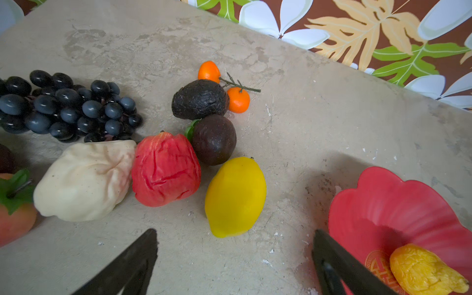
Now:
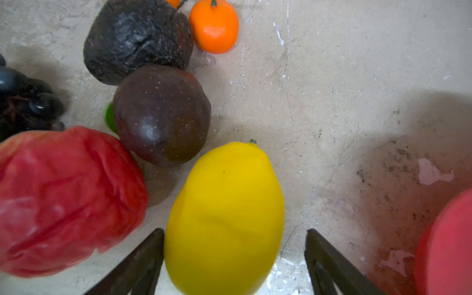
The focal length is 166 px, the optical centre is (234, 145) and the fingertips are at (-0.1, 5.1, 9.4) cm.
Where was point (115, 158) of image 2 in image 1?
[194, 153]
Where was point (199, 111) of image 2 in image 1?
[234, 139]
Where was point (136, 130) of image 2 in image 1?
[211, 141]
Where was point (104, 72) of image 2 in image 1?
[182, 111]
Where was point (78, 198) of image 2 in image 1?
[186, 164]
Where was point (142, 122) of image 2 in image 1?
[215, 137]
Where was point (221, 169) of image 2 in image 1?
[241, 164]
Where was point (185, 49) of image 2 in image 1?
[226, 109]
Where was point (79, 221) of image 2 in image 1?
[185, 174]
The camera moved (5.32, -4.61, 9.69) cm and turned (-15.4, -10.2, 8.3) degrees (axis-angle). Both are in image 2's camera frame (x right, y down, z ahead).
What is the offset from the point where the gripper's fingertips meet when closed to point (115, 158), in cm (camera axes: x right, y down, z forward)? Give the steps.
In image 1: (194, 153)
Lens distortion: small
Without the rotation = (194, 153) rotated by (15.4, 10.2, -8.3) degrees = (222, 112)
Disparity in x = 222 - 115 = 107 px
Pixels from centre = 222 - 234 = -12 px
Depth = (focal length * move right - pixels from centre * move ahead) / disparity = (166 * 5.32 - (-12) * 9.69) / 107 = (883.12 - (-116.28)) / 107 = 999.4 / 107 = 9.3 cm
Right of the camera = (x - centre x) * depth / focal length = (115 - 234) * 9.3 / 166 = -6.7 cm
Down from the camera = (y - centre y) * depth / focal length = (158 - 145) * 9.3 / 166 = 0.7 cm
Offset = (right, down, depth) - fingertips = (-6.7, 0.7, 9.3) - (-0.1, 5.1, 9.4) = (-6.6, -4.4, -0.1) cm
Between the fingers? no
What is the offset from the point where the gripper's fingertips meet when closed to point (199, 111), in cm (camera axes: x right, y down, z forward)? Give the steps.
In image 1: (234, 139)
Lens distortion: small
Without the rotation = (234, 139) rotated by (15.4, 10.2, -8.3) degrees = (260, 90)
Disparity in x = 260 - 199 = 61 px
Pixels from centre = 260 - 234 = 26 px
Depth = (focal length * move right - pixels from centre * move ahead) / disparity = (166 * 5.32 - 26 * 9.69) / 61 = (883.12 - 251.94) / 61 = 631.18 / 61 = 10.3 cm
Right of the camera = (x - centre x) * depth / focal length = (199 - 234) * 10.3 / 166 = -2.2 cm
Down from the camera = (y - centre y) * depth / focal length = (111 - 145) * 10.3 / 166 = -2.1 cm
Offset = (right, down, depth) - fingertips = (-2.2, -2.1, 10.3) - (-0.1, 5.1, 9.4) = (-2.1, -7.2, 0.9) cm
Between the fingers? no
